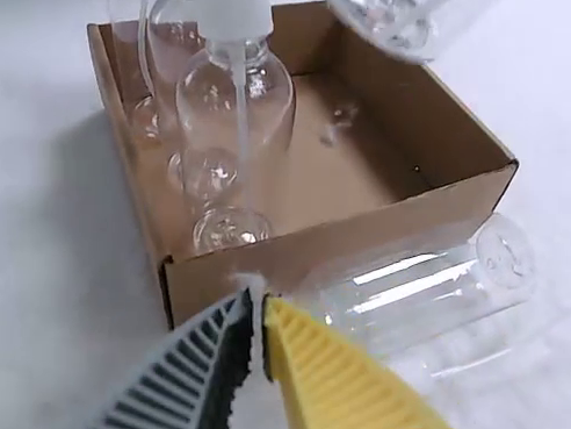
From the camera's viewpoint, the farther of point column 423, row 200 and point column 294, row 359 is point column 423, row 200.
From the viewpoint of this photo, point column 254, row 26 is 6.2 in away.
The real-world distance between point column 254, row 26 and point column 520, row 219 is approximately 7.2 in.
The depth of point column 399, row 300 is 9.1 in.
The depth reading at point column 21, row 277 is 8.7 in.
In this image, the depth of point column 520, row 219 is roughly 10.6 in.
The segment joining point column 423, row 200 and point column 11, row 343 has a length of 6.7 in.
